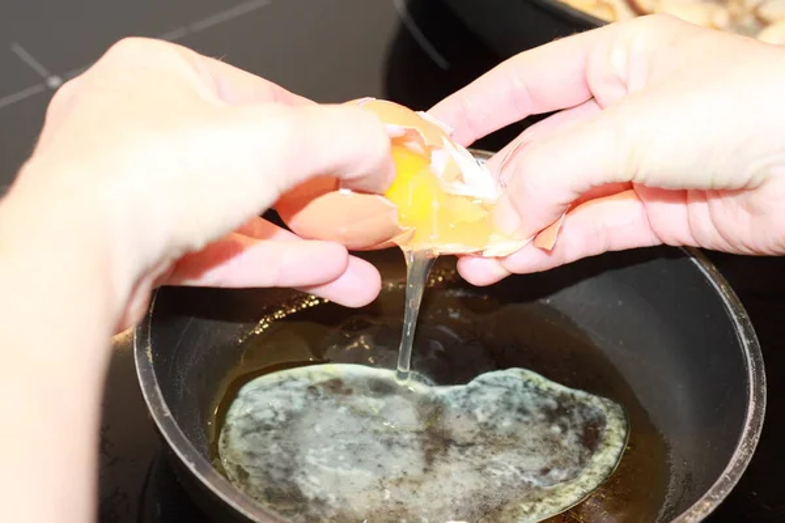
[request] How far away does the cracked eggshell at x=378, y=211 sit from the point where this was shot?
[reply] about 39.7cm
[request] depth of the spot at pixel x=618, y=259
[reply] about 46.9cm
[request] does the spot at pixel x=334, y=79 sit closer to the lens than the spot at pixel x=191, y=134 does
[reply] no
